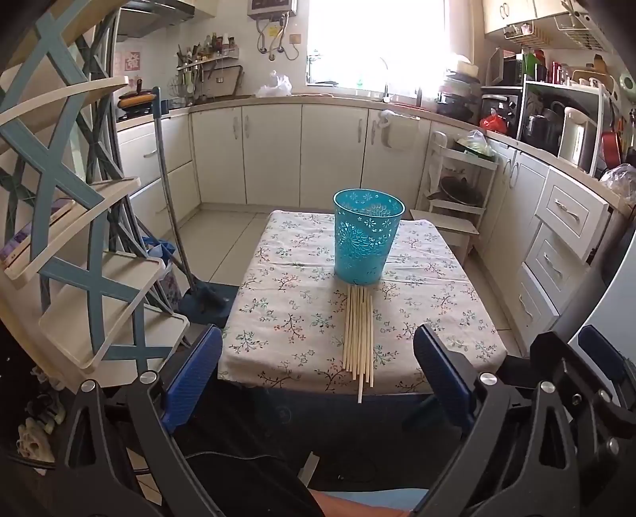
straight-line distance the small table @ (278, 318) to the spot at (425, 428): 610 mm
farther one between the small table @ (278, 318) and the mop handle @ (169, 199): The mop handle
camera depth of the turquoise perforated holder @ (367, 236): 416 mm
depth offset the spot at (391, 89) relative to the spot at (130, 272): 1149 mm
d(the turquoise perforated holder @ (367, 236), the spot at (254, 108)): 1262 mm
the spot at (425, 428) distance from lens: 575 mm
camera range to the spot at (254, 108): 1229 mm
